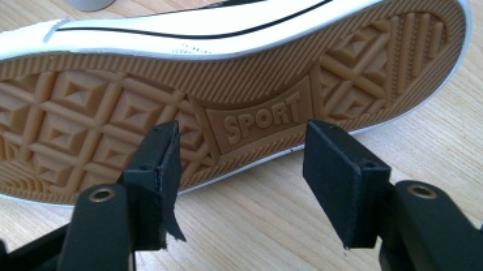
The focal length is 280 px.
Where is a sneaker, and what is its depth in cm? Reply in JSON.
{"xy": [337, 52], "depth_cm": 11.8}
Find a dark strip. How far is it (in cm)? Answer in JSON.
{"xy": [212, 37], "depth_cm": 11.3}
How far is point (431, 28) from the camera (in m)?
0.120
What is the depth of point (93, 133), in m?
0.120
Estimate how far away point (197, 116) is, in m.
0.122
